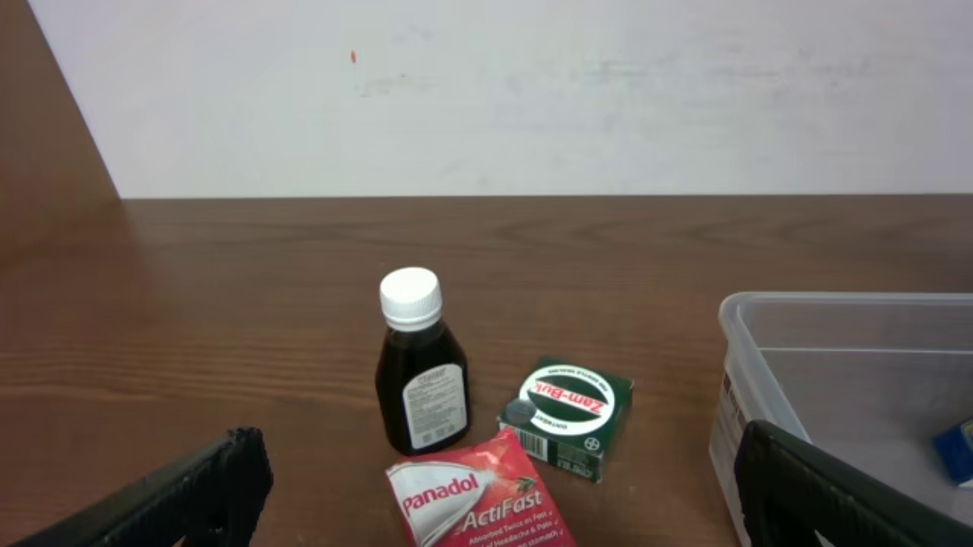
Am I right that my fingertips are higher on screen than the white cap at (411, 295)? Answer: No.
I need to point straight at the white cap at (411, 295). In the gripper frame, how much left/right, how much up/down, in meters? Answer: It's 0.039 m left and 0.044 m down.
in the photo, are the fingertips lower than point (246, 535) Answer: No.
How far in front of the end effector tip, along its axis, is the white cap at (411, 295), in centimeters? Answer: 14.3 cm more.
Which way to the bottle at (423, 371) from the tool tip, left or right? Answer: Left for the bottle at (423, 371).
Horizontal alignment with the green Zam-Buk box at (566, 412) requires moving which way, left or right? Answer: Right, I think.
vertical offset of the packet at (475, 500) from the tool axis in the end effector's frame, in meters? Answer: The gripper's vertical error to the packet at (475, 500), expressed in its own frame, is 0.121 m down.
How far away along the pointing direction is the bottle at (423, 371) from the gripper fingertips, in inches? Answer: About 5.4 in.
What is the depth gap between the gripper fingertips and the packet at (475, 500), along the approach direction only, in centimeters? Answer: 8.7 cm more.
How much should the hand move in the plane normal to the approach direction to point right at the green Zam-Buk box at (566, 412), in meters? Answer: It's 0.043 m right and 0.122 m down.
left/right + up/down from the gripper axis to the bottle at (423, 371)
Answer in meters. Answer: The gripper should go 0.035 m left and 0.086 m down.
